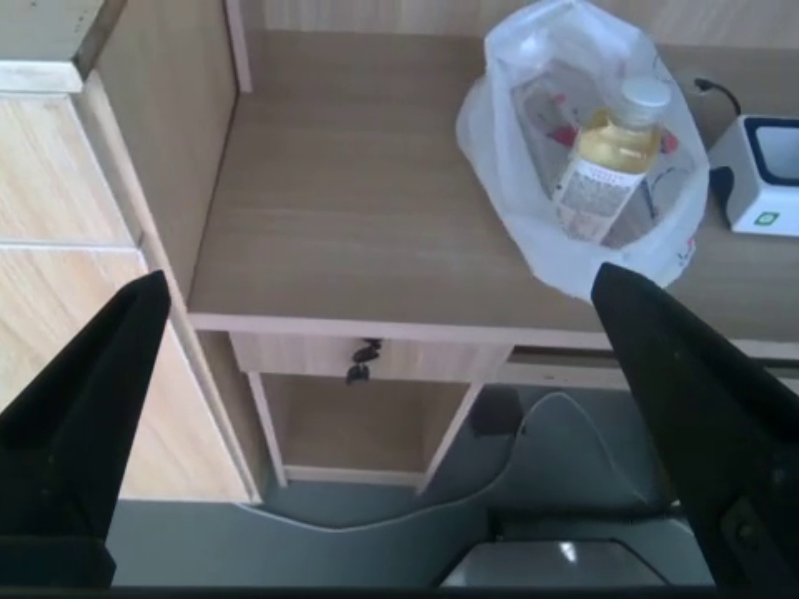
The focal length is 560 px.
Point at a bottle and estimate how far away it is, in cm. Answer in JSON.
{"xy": [618, 142], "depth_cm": 42.6}
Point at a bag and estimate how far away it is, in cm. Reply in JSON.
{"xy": [563, 49], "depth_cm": 60.2}
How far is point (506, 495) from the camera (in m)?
1.11
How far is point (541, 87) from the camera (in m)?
0.65
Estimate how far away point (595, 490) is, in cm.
110.8
